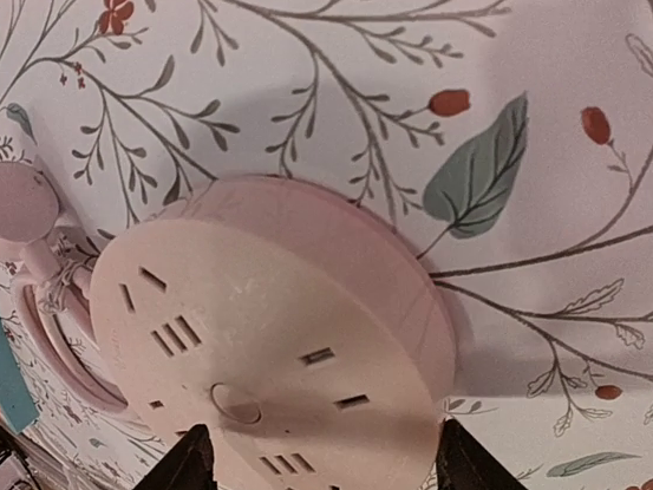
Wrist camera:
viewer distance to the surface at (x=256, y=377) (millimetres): 87
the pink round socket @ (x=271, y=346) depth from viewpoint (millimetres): 81
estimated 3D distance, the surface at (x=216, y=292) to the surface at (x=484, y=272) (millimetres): 59
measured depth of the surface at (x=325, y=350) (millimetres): 77
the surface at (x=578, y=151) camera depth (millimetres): 69
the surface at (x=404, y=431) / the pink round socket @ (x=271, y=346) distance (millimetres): 34
